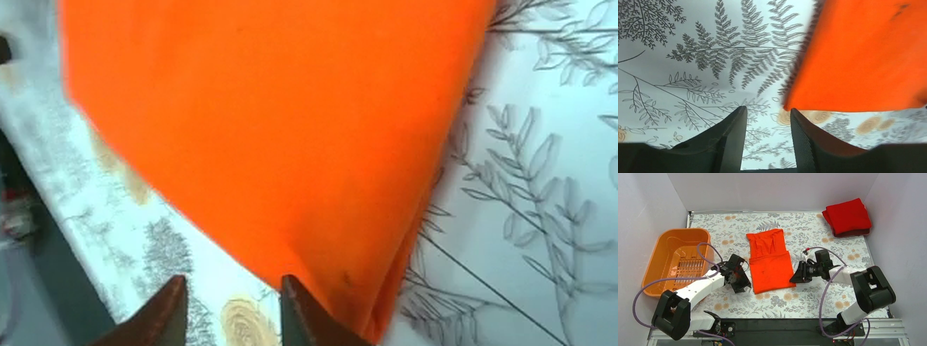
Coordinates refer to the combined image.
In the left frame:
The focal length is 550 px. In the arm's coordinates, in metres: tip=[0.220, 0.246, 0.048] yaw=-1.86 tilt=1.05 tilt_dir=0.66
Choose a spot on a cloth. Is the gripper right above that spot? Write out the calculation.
Cloth: pixel (280, 71)
Spot straight below the gripper: (314, 261)
Offset right in the image: about -0.017 m
Offset up in the image: about 0.054 m
Image right, in the arm's axes = (cos(yaw), sin(yaw)) = (cos(-1.86), sin(-1.86)) = (-0.285, -0.958)
Image up, in the arm's axes = (-sin(yaw), cos(yaw)) = (0.958, -0.285)
Move = offset right * image right + offset up * image up = -0.017 * (-0.285, -0.958) + 0.054 * (0.958, -0.285) = (0.057, 0.001) m
New position = tip + move = (0.220, 0.246) + (0.057, 0.001) = (0.277, 0.247) m
Distance to move = sqrt(0.057^2 + 0.001^2) = 0.057 m
Lined up (within 0.02 m)? 0.057 >= 0.02, so no
